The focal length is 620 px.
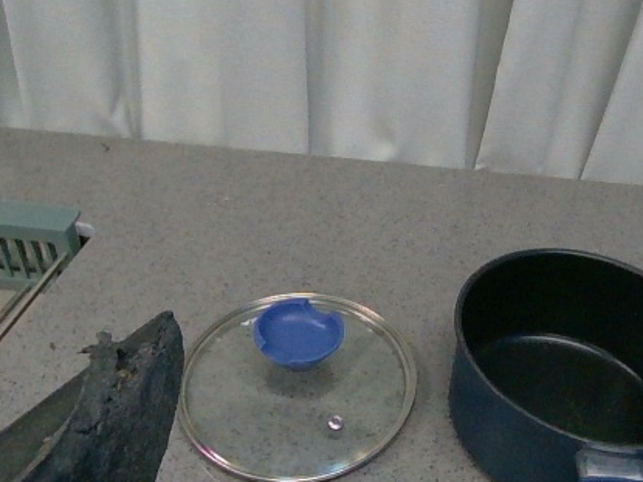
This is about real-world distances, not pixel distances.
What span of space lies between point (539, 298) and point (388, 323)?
0.401ft

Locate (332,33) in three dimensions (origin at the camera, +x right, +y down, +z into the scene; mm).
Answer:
(12, -223, 659)

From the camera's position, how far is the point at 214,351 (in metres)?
0.475

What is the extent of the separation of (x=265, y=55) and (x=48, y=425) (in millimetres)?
638

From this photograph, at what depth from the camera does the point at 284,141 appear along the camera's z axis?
73.4 centimetres

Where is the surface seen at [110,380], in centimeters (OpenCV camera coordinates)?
(-2.7, 1.8, 8.2)

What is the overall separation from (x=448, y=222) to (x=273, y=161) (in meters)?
0.222

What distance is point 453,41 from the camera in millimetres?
626

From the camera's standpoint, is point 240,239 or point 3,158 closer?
point 240,239

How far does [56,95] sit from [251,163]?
24.6 centimetres

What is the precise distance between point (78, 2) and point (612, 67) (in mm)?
577

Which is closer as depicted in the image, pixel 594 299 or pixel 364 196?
pixel 594 299

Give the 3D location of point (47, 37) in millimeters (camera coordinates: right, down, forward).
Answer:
(-301, -224, 702)

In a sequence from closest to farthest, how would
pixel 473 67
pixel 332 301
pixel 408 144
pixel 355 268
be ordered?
pixel 332 301
pixel 355 268
pixel 473 67
pixel 408 144

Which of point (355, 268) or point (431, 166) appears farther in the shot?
point (431, 166)

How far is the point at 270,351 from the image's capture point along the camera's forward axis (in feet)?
1.338

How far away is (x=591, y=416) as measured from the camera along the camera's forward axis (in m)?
0.417

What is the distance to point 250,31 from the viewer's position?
0.660 metres

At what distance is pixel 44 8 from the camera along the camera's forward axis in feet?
2.234

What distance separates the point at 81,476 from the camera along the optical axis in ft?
0.245

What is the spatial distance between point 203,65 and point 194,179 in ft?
0.416

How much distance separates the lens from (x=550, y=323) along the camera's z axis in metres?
0.468

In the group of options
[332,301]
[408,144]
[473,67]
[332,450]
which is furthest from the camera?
[408,144]
